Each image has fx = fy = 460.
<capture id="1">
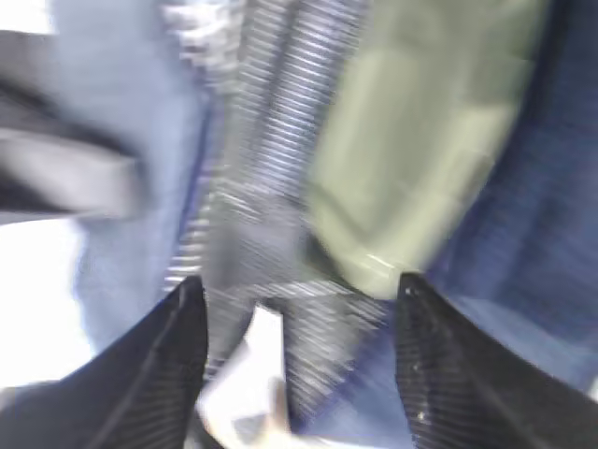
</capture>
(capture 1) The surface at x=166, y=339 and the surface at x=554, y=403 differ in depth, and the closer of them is the surface at x=554, y=403.
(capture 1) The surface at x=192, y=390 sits 0.107 meters from the camera.
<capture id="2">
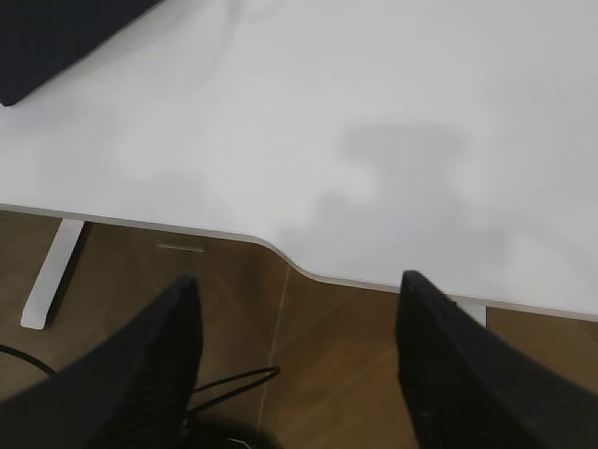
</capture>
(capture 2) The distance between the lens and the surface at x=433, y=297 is 0.101 meters.
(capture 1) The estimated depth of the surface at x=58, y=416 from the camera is 0.062 meters.
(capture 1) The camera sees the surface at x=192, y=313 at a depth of 0.104 meters.
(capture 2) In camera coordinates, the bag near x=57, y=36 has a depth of 0.431 meters.
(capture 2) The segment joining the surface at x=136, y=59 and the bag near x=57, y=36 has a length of 0.072 meters.
